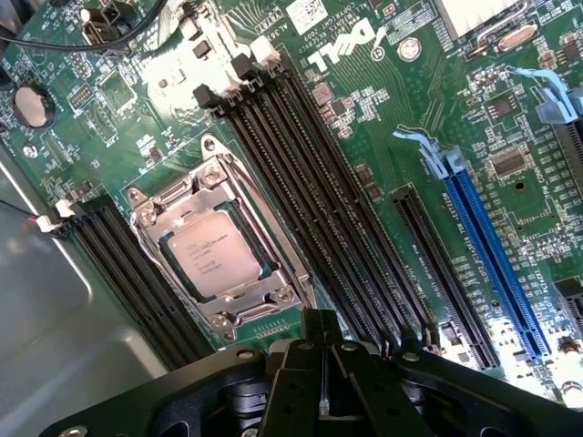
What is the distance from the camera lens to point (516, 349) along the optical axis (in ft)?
0.534

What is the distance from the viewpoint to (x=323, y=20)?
0.137 metres

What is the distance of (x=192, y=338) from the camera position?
0.709 ft

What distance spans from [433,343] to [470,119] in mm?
97

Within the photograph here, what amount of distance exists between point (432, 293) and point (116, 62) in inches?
7.26

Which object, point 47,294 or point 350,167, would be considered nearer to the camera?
point 350,167

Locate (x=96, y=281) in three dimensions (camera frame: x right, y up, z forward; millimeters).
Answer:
(-123, -37, 224)

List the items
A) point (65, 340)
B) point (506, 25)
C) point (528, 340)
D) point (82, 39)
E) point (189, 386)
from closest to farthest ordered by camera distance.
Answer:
point (189, 386) < point (506, 25) < point (528, 340) < point (82, 39) < point (65, 340)

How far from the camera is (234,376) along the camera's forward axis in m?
0.097

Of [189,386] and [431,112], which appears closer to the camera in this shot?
[189,386]

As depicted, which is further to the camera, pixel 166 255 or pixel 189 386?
pixel 166 255

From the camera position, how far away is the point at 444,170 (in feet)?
0.423

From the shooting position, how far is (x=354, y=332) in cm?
17.8

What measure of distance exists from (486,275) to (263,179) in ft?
0.349

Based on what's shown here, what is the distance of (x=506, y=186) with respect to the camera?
140mm

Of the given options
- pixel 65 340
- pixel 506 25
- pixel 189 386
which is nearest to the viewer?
pixel 189 386

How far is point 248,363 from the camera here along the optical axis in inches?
3.96

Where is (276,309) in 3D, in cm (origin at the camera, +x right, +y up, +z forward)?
(-0.8, -4.5, 18.7)

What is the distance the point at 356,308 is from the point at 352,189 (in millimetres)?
62

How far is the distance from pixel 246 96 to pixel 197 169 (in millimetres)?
43

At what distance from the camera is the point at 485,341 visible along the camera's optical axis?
15.5 cm

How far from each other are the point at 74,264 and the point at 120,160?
0.078 meters

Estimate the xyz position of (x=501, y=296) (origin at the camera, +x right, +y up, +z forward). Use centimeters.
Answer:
(8.6, -3.0, 14.5)
